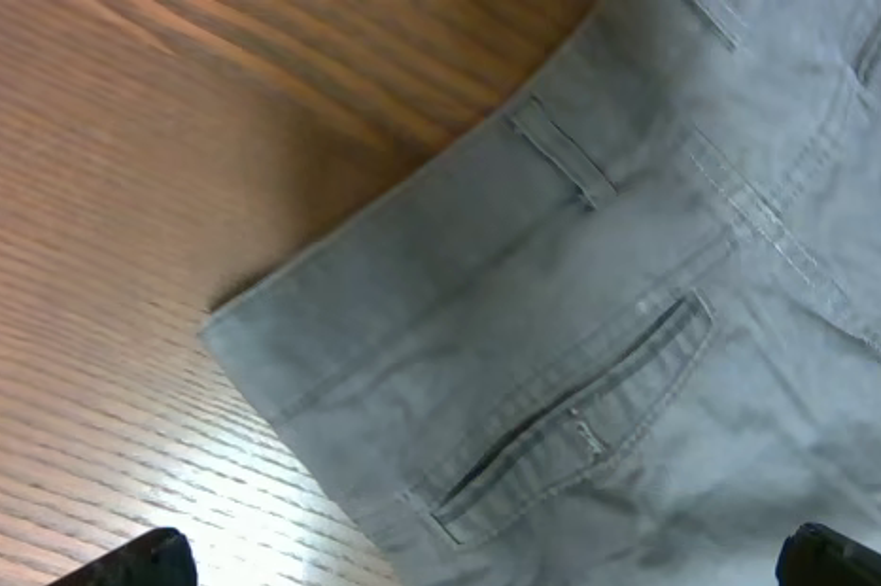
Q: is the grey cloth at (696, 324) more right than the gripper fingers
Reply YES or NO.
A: YES
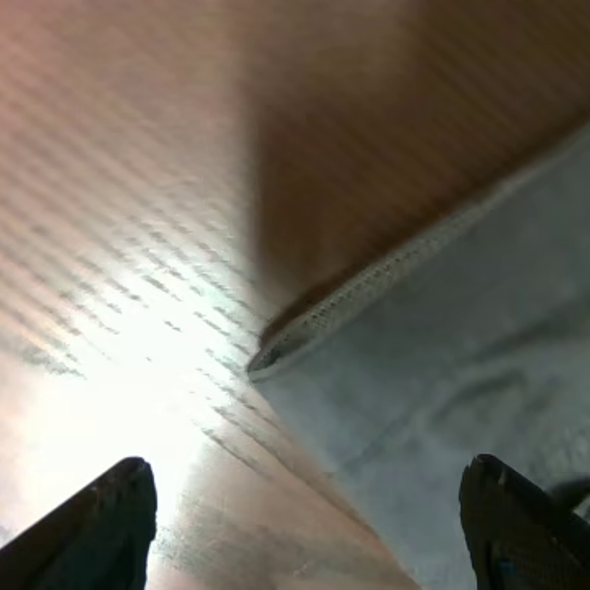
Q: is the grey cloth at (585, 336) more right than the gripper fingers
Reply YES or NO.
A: YES
